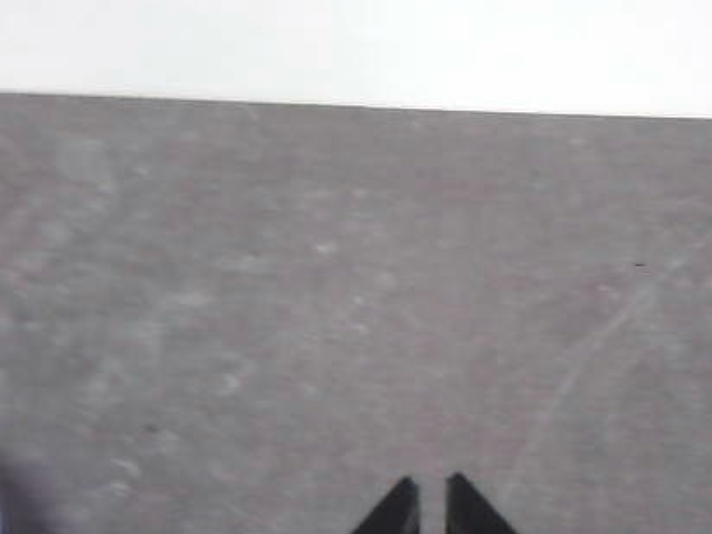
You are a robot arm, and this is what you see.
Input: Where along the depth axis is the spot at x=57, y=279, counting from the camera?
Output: 437 mm
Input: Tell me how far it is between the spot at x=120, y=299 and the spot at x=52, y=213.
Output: 124 mm
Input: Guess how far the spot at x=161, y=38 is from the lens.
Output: 700 mm
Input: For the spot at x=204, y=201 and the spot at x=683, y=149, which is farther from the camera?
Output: The spot at x=683, y=149
